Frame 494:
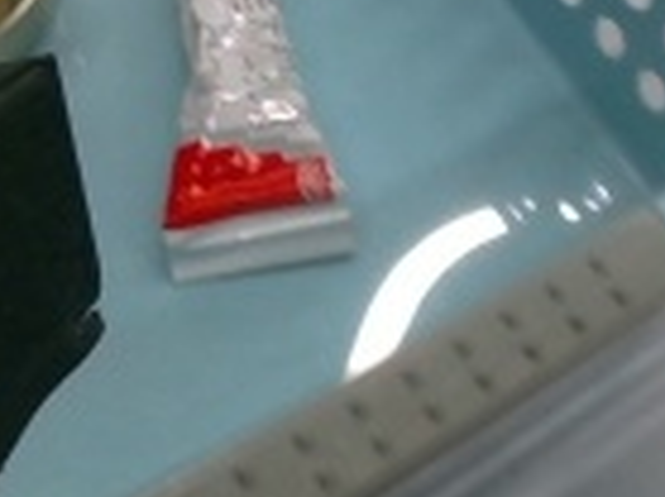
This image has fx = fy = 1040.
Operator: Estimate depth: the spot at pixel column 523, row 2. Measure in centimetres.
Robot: About 22.9 cm.
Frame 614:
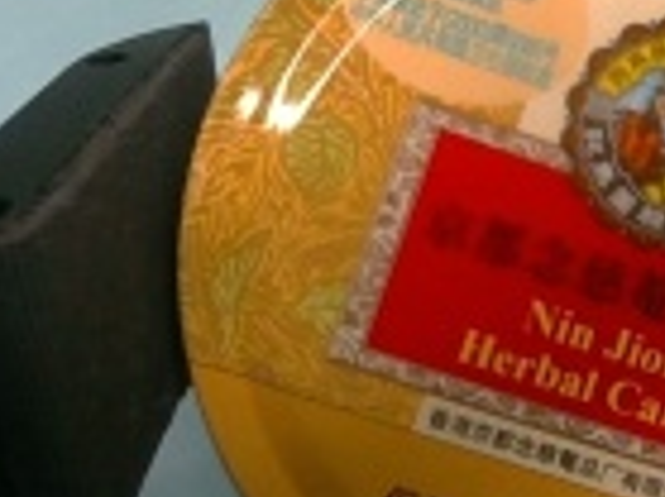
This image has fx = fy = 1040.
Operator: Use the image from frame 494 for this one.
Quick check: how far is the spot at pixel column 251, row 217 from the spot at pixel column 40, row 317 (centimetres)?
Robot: It's about 11.6 cm.
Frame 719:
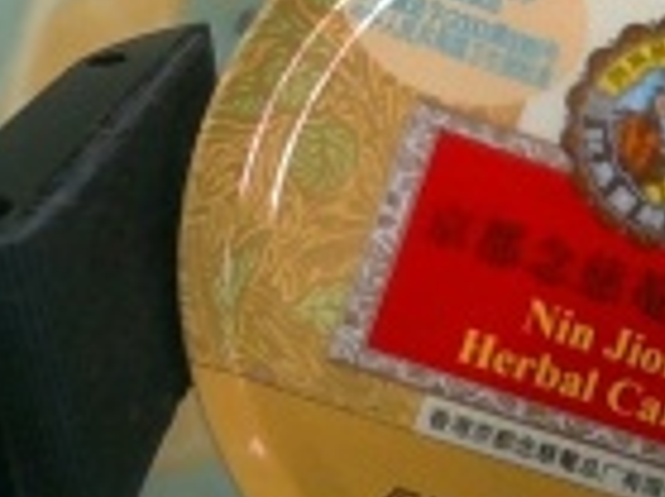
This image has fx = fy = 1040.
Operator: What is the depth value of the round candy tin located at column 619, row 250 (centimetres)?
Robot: 7.4 cm, roughly.
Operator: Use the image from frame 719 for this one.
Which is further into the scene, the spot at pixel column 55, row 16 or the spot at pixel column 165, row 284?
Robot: The spot at pixel column 55, row 16.
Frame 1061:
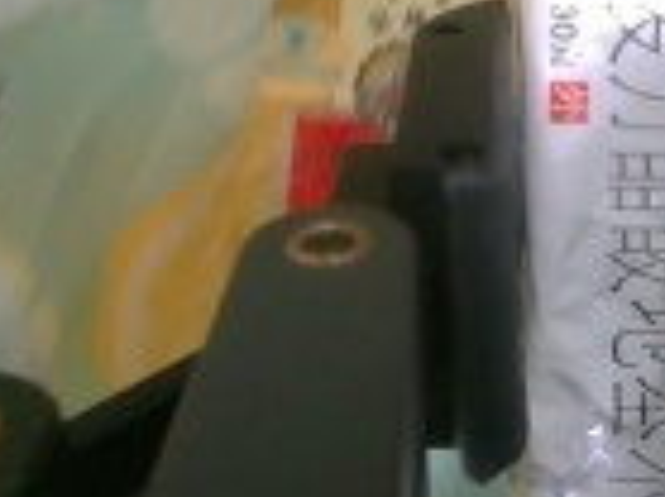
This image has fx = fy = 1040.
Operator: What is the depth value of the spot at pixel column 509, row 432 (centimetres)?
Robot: 9.0 cm.
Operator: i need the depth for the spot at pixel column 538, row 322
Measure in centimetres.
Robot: Looks like 9.0 cm.
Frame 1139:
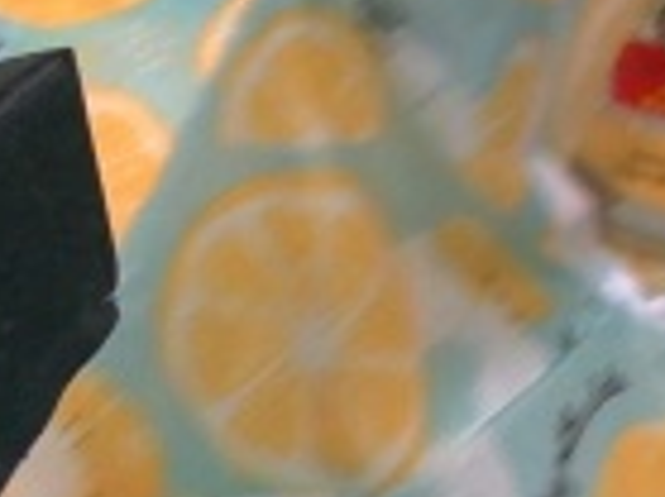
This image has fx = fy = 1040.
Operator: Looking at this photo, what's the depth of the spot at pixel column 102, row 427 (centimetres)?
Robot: 17.4 cm or so.
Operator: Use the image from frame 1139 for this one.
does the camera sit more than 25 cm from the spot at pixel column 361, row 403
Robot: No.
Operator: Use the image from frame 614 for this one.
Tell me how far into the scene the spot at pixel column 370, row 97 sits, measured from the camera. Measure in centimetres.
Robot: Around 7.5 cm.
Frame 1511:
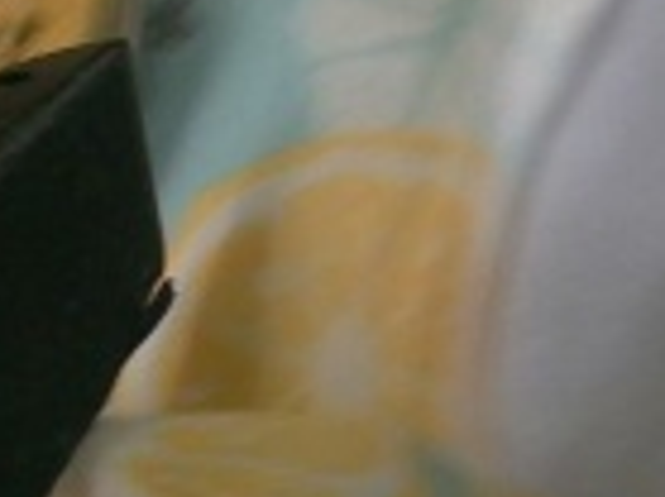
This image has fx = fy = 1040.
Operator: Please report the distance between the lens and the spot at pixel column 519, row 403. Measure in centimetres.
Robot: 11.6 cm.
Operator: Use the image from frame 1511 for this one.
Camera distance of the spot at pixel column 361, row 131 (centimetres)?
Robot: Roughly 12.2 cm from the viewpoint.
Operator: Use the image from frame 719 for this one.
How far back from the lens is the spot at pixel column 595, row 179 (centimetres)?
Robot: Depth: 7.4 cm.
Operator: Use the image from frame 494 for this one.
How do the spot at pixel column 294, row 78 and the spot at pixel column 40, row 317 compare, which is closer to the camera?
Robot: That would be the spot at pixel column 40, row 317.
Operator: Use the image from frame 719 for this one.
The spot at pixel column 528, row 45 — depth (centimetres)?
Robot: About 7.4 cm from the camera.
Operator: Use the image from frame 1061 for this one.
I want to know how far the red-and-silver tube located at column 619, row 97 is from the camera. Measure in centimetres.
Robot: I'd estimate 8.3 cm.
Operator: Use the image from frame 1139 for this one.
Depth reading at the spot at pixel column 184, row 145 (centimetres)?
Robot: Approximately 15.5 cm.
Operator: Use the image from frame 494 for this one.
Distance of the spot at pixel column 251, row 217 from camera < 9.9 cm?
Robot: No.
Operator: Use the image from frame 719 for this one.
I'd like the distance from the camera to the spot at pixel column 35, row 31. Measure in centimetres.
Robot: Close to 22.5 cm.
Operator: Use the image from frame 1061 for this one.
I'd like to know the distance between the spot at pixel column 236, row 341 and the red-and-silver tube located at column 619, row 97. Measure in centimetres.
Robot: I get 3.7 cm.
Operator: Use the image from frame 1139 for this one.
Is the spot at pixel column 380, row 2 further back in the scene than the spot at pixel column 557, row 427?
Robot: No.
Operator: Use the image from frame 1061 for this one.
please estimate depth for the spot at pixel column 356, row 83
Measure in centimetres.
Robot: 16.8 cm from the camera.
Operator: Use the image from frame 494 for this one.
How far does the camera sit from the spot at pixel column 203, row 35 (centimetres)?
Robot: Maybe 20.3 cm.
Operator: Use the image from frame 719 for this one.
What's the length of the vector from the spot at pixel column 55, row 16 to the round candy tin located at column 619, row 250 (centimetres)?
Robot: The distance is about 17.8 cm.
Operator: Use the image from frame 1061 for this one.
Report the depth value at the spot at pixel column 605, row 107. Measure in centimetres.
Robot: 8.3 cm.
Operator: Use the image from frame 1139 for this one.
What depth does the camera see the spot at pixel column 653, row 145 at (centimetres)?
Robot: Estimated at 20.5 cm.
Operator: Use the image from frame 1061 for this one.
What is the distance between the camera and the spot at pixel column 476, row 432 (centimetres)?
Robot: Looks like 8.9 cm.
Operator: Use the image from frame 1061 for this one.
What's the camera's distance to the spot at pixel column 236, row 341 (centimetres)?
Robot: Estimated at 7.0 cm.
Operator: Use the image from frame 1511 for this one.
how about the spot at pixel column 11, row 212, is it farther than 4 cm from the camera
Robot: Yes.
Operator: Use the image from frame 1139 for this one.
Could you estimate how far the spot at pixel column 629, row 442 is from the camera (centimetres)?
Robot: Depth: 18.3 cm.
